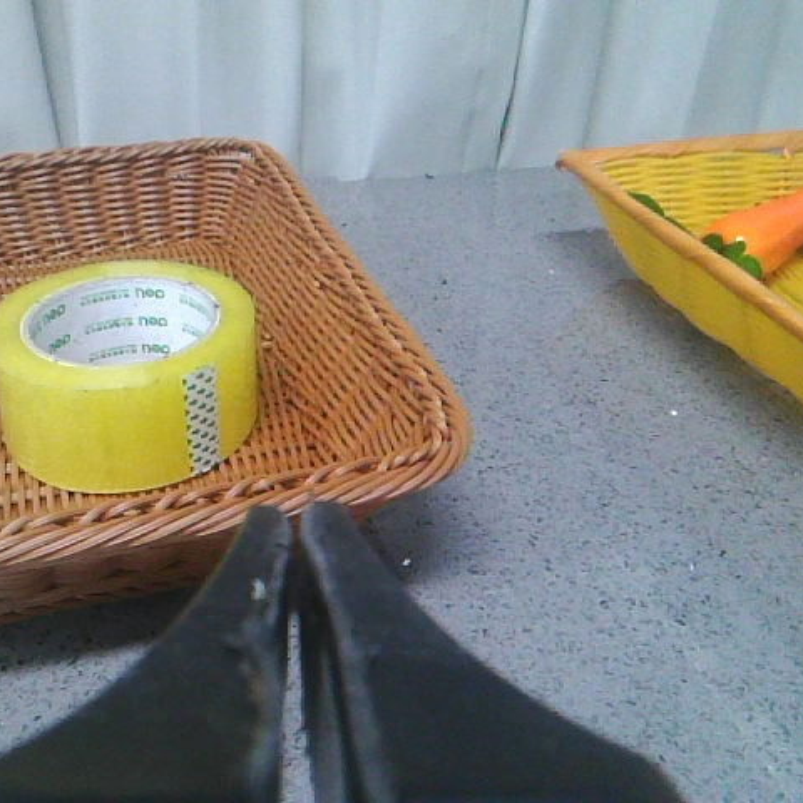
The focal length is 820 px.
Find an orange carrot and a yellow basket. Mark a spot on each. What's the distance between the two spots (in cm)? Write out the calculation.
Orange carrot: pixel (777, 226), depth ~ 47.1 cm
Yellow basket: pixel (698, 179), depth ~ 52.2 cm
Difference across the image ~ 4.3 cm
Depth difference = 52.2 - 47.1 = 5.1 cm
Straight-line distance = sqrt(difference across the image**2 + depth difference**2) = sqrt(4.3**2 + 5.1**2) = 6.7 cm
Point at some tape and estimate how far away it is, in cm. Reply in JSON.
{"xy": [114, 409], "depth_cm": 29.6}
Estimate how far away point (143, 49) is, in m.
0.587
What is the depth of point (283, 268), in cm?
43.0
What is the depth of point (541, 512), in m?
0.338
